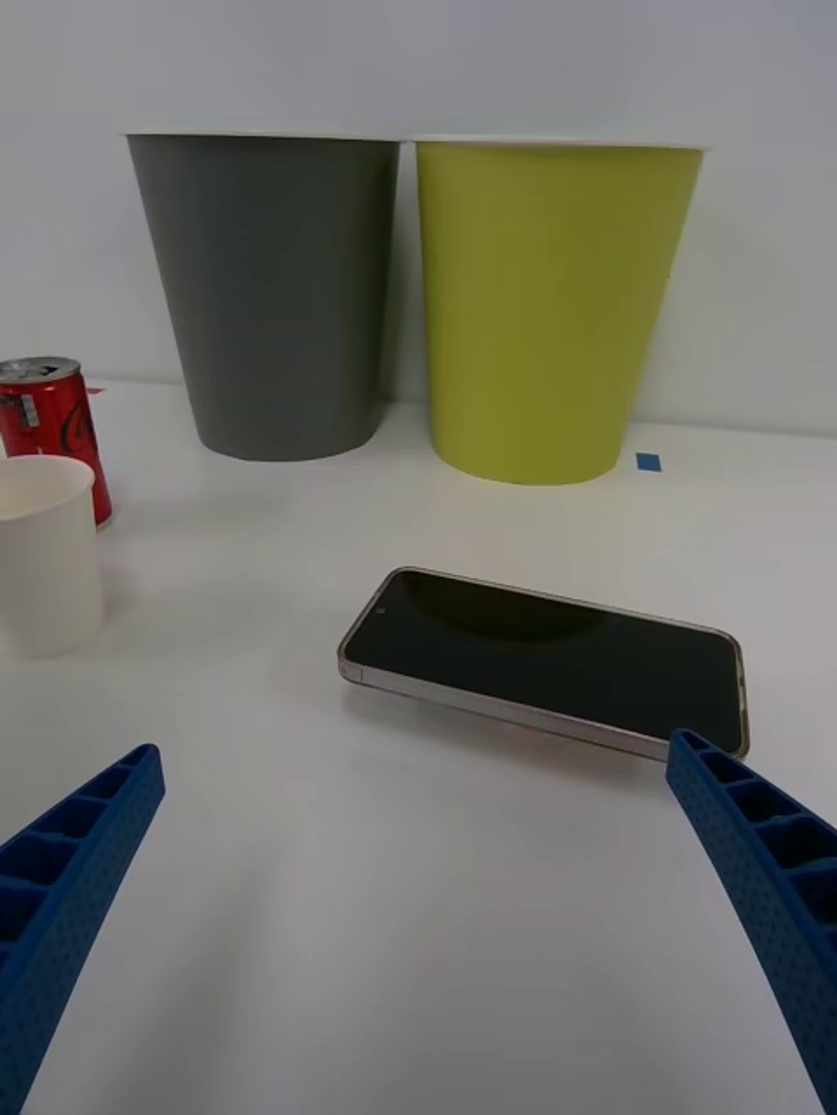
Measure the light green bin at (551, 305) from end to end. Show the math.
Actual span ≈ 22.7 cm
Endpoints: (551, 485), (559, 147)
Span in pixels = √((559 − 551)² + (485 − 147)²) = 338 px
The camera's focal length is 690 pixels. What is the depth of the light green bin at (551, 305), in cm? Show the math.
Depth = focal length × actual span ÷ span in pixels = 690 × 22.7 ÷ 338 = 46.3 cm
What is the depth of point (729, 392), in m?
0.636
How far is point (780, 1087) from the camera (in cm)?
18.7
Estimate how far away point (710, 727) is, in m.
0.254
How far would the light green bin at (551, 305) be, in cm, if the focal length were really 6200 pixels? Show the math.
Depth = focal length × actual span ÷ span in pixels = 6200 × 22.7 ÷ 338 = 416.4 cm
